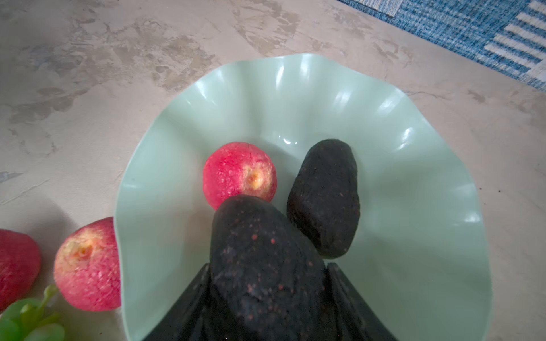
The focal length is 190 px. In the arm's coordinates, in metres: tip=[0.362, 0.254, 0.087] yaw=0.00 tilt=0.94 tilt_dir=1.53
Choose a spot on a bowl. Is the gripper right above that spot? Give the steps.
Bowl: pixel (281, 103)
Spot straight below the gripper: (267, 277)
Error right in the image ≈ 0.015 m
Error up in the image ≈ 0.135 m
Image right, in the arm's axes = (cos(yaw), sin(yaw)) = (cos(0.00), sin(0.00)) = (1.000, 0.000)
Image up, in the arm's axes = (-sin(yaw), cos(yaw)) = (0.000, 1.000)
Move = error right × image right + error up × image up = 0.015 × (1.000, 0.000) + 0.135 × (0.000, 1.000) = (0.015, 0.135) m
Target = tip + move = (0.362, 0.254) + (0.015, 0.135) = (0.377, 0.389) m
Length of the move = √(0.015² + 0.135²) = 0.136 m
Lined up (within 0.02 m)? 0.136 ≥ 0.02, so no
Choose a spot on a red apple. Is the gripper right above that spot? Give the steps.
Red apple: pixel (239, 168)
Spot straight below the gripper: (267, 277)
Error right in the image ≈ -0.018 m
Error up in the image ≈ 0.061 m
Image right, in the arm's axes = (cos(yaw), sin(yaw)) = (cos(0.00), sin(0.00)) = (1.000, 0.000)
Image up, in the arm's axes = (-sin(yaw), cos(yaw)) = (0.000, 1.000)
Move = error right × image right + error up × image up = -0.018 × (1.000, 0.000) + 0.061 × (0.000, 1.000) = (-0.018, 0.061) m
Target = tip + move = (0.362, 0.254) + (-0.018, 0.061) = (0.344, 0.315) m
Length of the move = √((-0.018)² + 0.061²) = 0.064 m
Lined up (within 0.02 m)? 0.064 ≥ 0.02, so no
